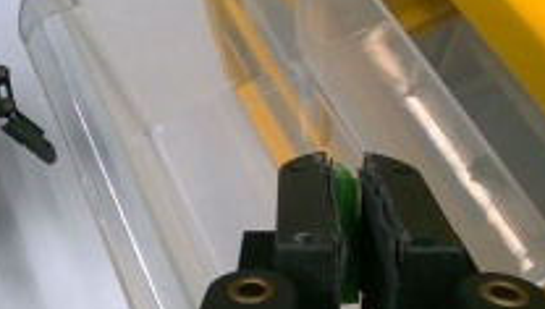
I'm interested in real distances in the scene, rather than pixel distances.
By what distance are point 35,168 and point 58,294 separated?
0.342 ft

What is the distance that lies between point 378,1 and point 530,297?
0.086 metres

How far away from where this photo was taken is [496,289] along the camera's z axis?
0.232 ft

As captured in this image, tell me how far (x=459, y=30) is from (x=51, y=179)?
32.6cm

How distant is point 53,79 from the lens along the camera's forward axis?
13.5 centimetres

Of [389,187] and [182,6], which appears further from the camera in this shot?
[182,6]

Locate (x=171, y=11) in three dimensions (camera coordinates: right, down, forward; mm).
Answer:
(-32, -45, 180)

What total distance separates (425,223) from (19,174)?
427mm

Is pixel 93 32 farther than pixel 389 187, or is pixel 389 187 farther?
pixel 93 32

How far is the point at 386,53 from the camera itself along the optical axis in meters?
0.144

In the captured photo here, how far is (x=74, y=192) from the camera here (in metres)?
0.438

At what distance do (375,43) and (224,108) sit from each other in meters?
0.275

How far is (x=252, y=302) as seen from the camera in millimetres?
69

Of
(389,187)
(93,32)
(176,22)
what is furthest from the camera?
(176,22)

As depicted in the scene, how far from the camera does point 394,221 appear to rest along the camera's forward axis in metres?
0.082

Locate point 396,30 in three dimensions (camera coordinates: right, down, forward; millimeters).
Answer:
(29, -29, 133)

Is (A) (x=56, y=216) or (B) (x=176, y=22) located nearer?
(B) (x=176, y=22)

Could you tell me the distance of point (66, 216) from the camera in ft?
1.412

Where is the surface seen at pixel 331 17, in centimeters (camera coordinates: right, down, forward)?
(1.8, -4.1, 16.8)

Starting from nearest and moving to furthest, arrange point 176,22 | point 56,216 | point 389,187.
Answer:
point 389,187, point 176,22, point 56,216

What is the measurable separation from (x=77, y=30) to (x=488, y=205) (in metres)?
0.106

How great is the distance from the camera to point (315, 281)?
78 mm

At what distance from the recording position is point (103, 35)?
0.559 feet
